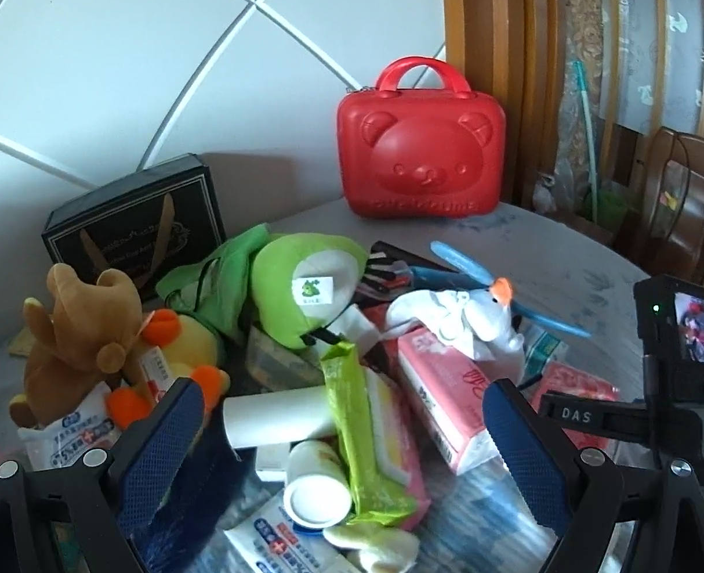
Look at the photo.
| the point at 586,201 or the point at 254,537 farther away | The point at 586,201 |
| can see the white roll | Yes |
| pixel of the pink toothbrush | Can't see any pink toothbrush |
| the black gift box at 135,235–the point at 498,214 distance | 0.65 m |
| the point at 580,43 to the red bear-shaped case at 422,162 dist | 0.96 m |
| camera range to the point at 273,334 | 0.34 m |
